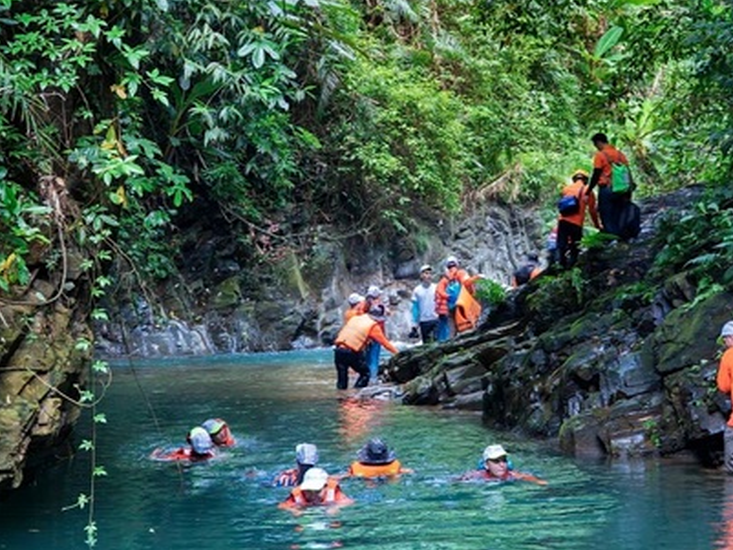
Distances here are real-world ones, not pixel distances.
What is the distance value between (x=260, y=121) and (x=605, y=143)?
859 cm

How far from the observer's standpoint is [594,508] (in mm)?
12062

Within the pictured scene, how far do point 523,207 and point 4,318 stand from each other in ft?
95.4

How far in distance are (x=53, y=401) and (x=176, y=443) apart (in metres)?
5.76

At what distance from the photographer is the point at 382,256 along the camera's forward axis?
36.5 metres

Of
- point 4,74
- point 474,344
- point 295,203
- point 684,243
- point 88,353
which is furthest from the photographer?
point 295,203

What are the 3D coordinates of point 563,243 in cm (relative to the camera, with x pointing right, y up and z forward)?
(308, 49, 2156)

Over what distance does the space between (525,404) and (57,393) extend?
8134mm

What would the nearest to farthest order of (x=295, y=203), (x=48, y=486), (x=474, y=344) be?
(x=48, y=486), (x=474, y=344), (x=295, y=203)

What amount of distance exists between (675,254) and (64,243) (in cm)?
916

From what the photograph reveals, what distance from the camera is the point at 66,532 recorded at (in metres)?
11.6

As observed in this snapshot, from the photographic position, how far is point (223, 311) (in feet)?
111

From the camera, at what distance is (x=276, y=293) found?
34.3 m

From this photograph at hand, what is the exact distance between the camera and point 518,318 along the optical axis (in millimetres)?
22639

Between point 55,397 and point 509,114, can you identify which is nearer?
point 55,397

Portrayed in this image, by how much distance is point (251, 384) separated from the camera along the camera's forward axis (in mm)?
25245

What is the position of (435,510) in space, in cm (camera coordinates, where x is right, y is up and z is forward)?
(62, -211, 1233)

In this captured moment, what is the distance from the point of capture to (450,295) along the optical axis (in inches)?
1047

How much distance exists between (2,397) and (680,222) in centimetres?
1056

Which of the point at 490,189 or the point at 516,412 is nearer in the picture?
the point at 516,412

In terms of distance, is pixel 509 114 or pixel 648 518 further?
pixel 509 114

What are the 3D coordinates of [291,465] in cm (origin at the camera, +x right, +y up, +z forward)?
(-84, -215, 1563)

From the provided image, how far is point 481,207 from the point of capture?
126 ft
